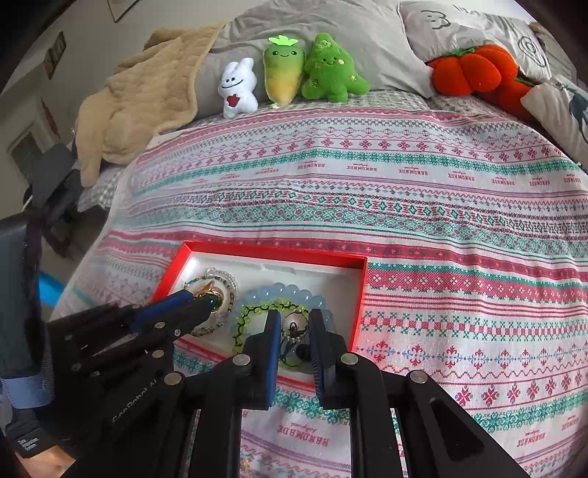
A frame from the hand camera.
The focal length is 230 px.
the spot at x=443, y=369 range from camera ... 129 millimeters
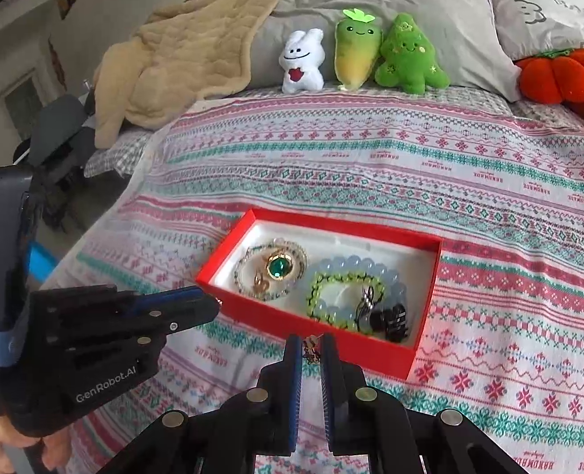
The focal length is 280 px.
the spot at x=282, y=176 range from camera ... 354 millimeters
